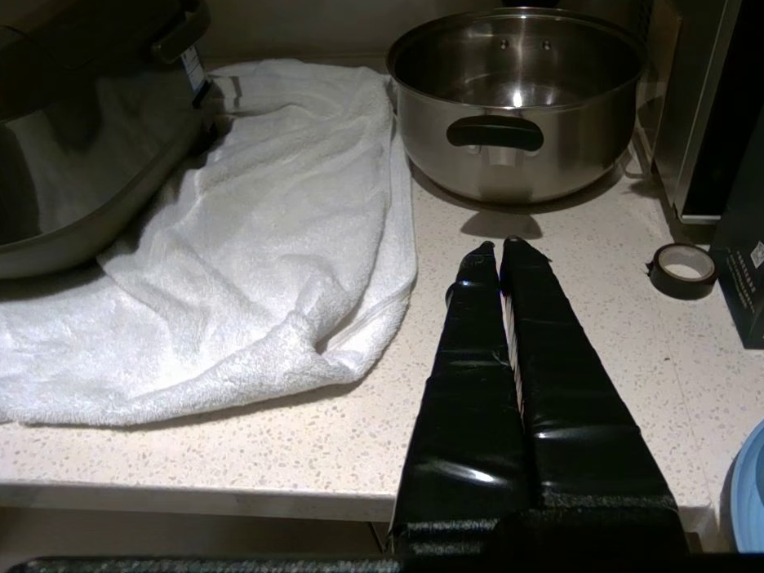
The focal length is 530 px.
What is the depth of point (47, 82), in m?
0.38
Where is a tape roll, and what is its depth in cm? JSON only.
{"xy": [677, 255], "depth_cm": 44.7}
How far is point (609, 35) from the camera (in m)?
0.56
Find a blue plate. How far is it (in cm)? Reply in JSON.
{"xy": [760, 535], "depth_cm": 28.5}
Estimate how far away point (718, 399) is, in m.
0.37
